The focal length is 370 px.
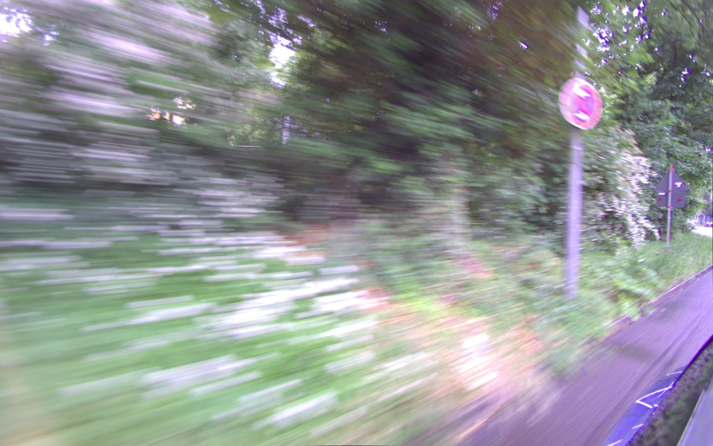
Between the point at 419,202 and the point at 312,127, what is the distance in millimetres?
1611

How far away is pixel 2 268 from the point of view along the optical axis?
247 cm

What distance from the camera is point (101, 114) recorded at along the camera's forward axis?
277 cm

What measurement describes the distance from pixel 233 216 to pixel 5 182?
1989 millimetres

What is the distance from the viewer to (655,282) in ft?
22.7

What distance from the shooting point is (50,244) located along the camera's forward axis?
2.92m

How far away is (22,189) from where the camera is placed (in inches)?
139

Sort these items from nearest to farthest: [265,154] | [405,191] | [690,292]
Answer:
1. [265,154]
2. [405,191]
3. [690,292]

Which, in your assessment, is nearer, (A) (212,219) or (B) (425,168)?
(A) (212,219)

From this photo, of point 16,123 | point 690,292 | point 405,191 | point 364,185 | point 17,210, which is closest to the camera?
point 17,210

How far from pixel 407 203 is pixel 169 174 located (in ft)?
9.20

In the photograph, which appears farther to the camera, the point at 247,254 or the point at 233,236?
the point at 233,236

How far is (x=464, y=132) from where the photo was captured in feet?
14.4

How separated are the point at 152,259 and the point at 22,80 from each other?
77.3 inches

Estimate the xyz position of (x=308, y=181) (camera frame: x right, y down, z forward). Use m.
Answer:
(-0.72, -0.59, 6.12)

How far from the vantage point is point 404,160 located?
4519 mm

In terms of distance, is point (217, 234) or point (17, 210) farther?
point (217, 234)

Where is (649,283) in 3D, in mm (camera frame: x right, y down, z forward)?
(5243, 1101, 6500)

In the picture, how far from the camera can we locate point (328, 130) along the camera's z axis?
4684 mm

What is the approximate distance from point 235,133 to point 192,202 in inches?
54.4

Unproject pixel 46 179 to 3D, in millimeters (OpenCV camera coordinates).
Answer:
(-2879, -353, 3476)

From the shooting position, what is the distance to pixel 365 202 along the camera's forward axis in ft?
20.9

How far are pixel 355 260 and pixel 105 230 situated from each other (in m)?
2.55
